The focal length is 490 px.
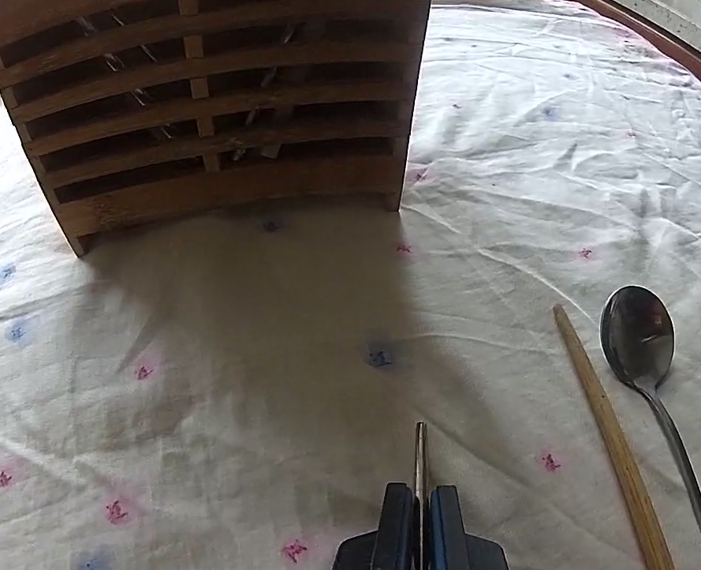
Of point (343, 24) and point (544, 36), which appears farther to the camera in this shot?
point (544, 36)

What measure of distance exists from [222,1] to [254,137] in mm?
53

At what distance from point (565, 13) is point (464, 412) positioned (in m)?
0.495

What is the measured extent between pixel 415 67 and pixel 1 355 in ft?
0.590

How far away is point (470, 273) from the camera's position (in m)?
0.174

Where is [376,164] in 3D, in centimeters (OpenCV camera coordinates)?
(0.9, -4.6, 18.3)

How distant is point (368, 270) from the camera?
174mm

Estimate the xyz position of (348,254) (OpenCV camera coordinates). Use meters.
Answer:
(-0.001, -0.011, 0.179)

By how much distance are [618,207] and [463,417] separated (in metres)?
0.144

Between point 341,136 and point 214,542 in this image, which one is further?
point 341,136

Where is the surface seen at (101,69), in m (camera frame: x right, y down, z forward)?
(-0.083, -0.074, 0.135)

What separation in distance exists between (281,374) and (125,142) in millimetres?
101

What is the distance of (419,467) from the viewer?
12.4 centimetres

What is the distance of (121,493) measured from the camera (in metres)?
0.118

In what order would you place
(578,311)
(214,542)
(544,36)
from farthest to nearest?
(544,36), (578,311), (214,542)

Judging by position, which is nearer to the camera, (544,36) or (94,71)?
(94,71)

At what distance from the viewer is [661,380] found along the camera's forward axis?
5.65 inches

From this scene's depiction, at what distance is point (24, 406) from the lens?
0.136m

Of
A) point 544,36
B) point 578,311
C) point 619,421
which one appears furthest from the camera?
point 544,36

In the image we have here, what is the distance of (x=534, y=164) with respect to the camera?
22.7 cm

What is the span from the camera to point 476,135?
0.792ft

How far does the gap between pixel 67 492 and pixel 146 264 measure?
8.9 cm

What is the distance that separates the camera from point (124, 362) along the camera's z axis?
0.483 ft
